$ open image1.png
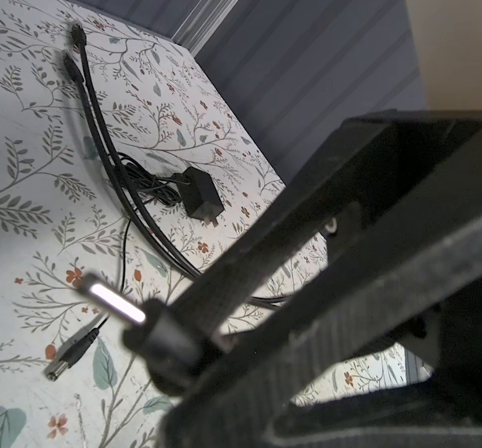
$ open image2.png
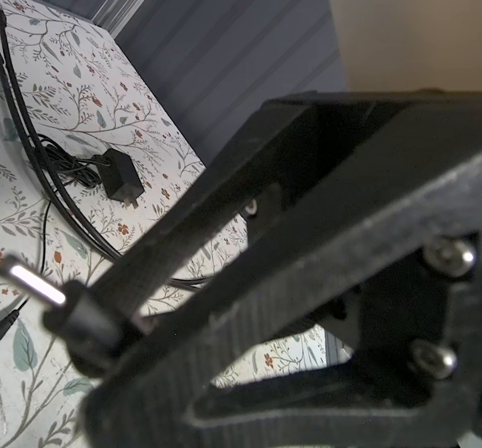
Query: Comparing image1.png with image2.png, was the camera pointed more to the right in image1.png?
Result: No.
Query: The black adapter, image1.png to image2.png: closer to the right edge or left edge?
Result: Left edge.
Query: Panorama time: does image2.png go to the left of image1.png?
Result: No.
